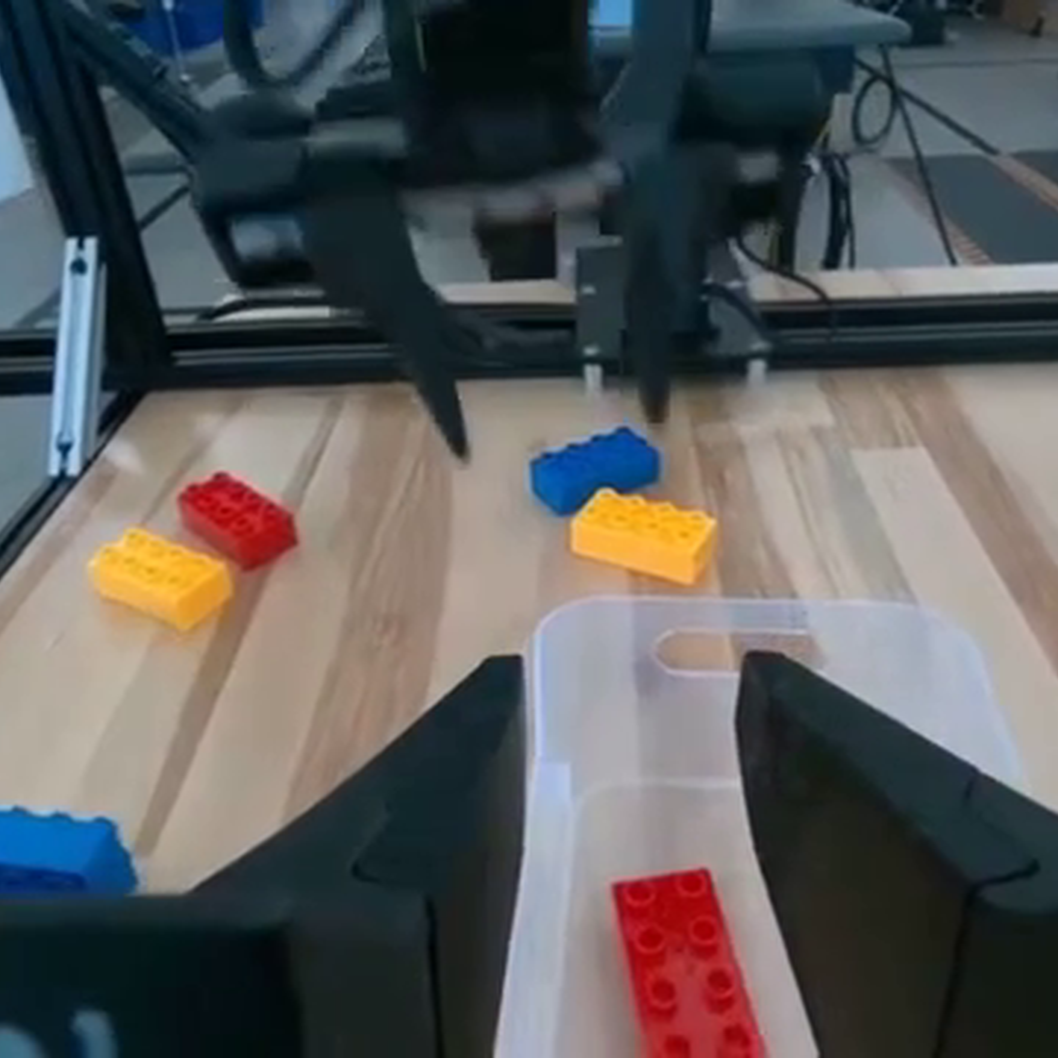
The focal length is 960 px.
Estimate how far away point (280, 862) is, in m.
0.061
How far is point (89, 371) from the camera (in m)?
0.585
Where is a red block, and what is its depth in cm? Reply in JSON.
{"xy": [677, 938], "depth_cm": 28.1}
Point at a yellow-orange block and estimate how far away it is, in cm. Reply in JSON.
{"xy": [642, 533], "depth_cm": 45.9}
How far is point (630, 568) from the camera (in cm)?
46.8
